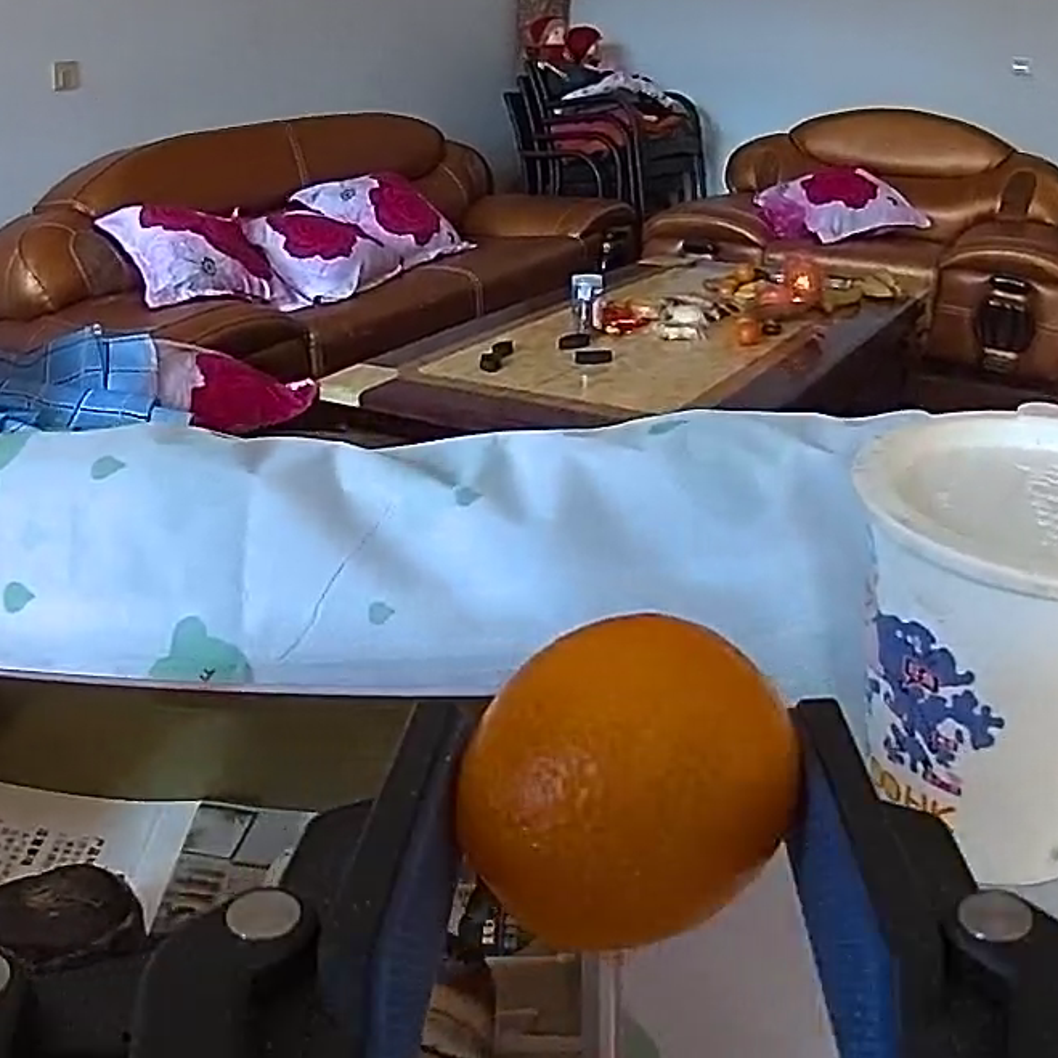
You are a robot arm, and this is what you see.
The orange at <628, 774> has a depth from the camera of 4 inches.
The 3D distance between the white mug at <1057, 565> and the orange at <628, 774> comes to 5 inches.
